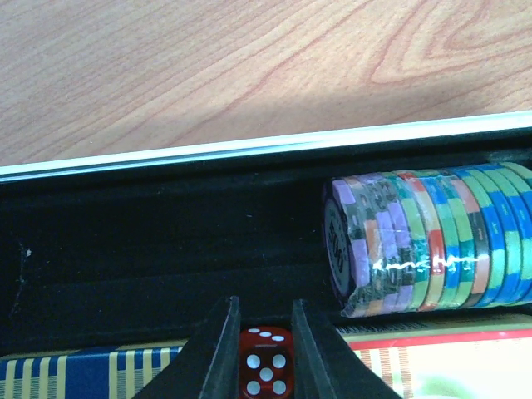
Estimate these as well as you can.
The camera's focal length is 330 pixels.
The gripper's vertical error to the red die @ (267, 347), expressed in its own frame, is 0.3 cm down.
